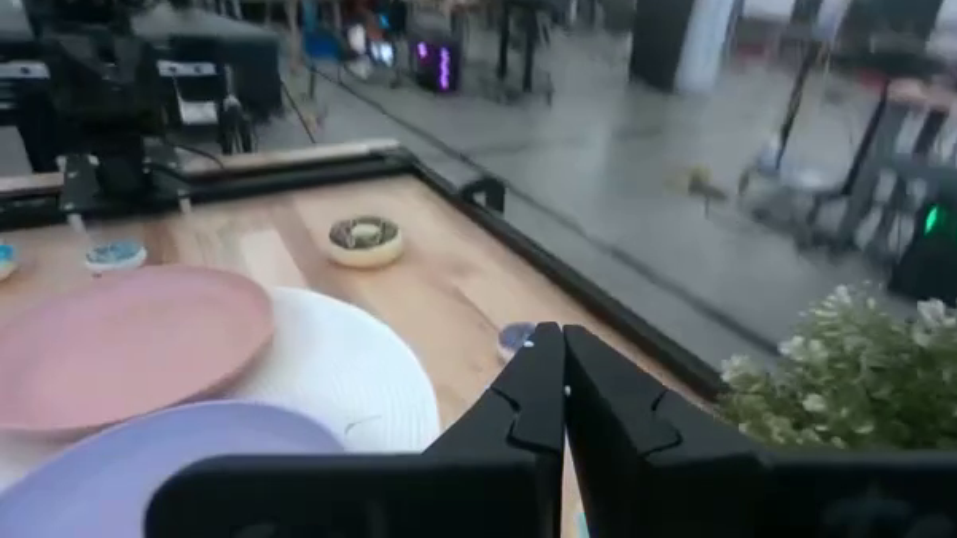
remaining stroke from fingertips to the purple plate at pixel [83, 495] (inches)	4.8
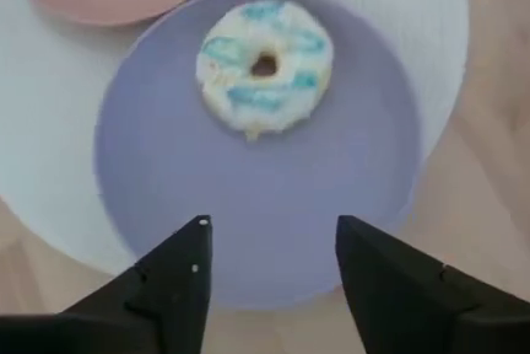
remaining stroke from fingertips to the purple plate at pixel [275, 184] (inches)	5.2
